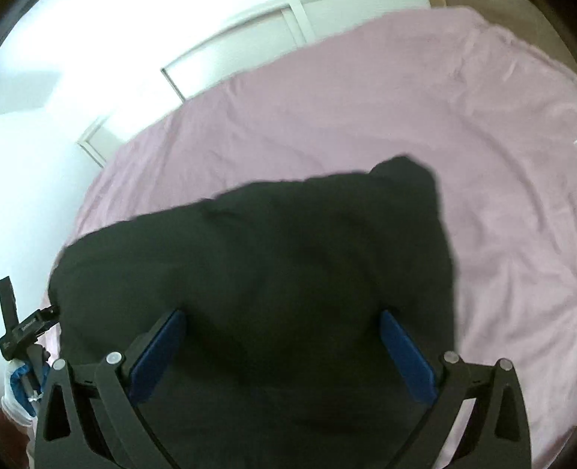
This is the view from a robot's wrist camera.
Operator: Camera distance of the spot at pixel column 141, row 366? Report lengths in centimeters. A rough figure will do.
Robot: 6
Operator: closer one? the spot at pixel column 399, row 231 / the spot at pixel column 388, row 400
Robot: spot at pixel column 388, row 400
Operator: Which has the lower depth value, the spot at pixel column 395, row 328 or the spot at pixel column 170, row 151?
Robot: spot at pixel column 395, row 328
